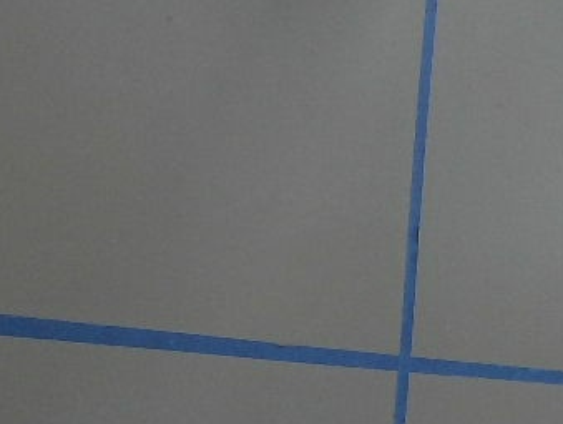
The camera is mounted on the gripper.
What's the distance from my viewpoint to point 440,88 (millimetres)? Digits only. 534
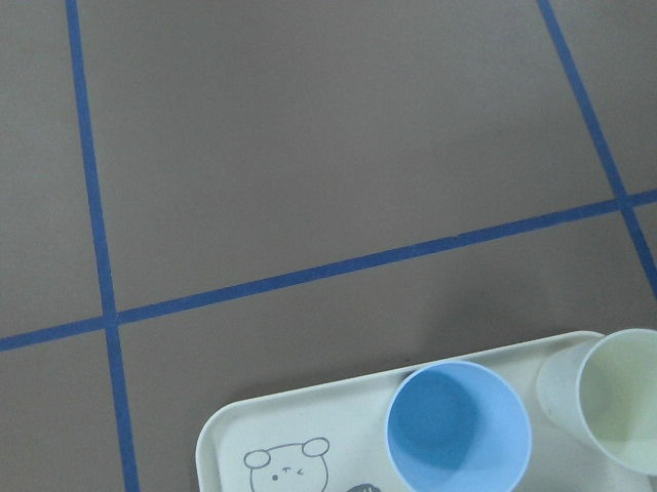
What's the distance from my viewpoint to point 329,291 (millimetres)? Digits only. 357
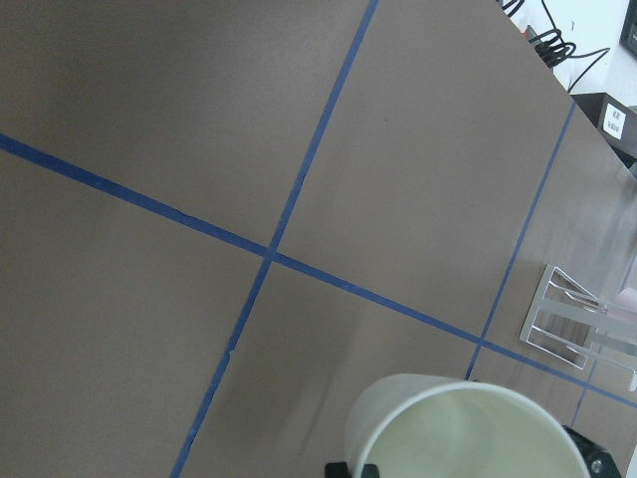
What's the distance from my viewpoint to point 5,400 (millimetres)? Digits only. 349
